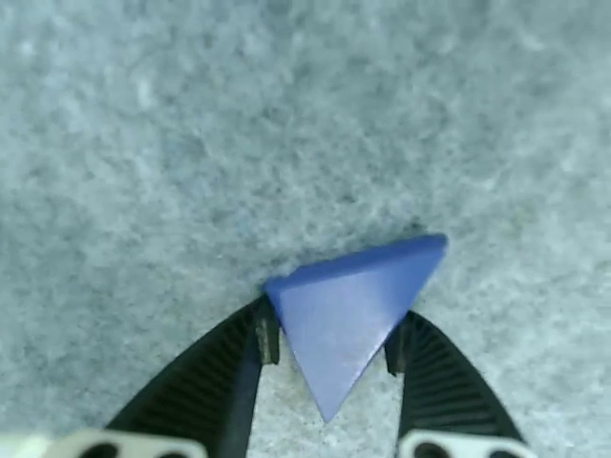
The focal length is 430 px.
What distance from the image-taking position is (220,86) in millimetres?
90

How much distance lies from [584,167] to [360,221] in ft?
0.164

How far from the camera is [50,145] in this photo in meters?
0.097

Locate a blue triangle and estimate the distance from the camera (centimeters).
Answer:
[353,301], 10.1 centimeters

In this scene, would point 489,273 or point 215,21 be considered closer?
point 215,21

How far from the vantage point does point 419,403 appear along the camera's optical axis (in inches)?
3.41

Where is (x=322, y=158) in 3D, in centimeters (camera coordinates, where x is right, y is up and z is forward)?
(0.1, 1.6, 9.6)

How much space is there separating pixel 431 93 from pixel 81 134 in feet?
0.249

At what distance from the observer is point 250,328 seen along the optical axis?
0.342 ft

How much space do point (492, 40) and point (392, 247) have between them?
4.7cm

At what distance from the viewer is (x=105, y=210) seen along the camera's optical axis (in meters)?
0.103

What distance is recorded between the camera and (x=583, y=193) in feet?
0.317

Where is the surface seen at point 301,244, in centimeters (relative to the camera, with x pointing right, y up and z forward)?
(-0.4, -0.4, 10.5)

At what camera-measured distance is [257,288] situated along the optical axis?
111mm

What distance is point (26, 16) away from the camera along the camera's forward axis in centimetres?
8.5

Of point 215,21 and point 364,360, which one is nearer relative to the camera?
point 215,21

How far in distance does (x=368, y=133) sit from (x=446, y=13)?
0.087 feet
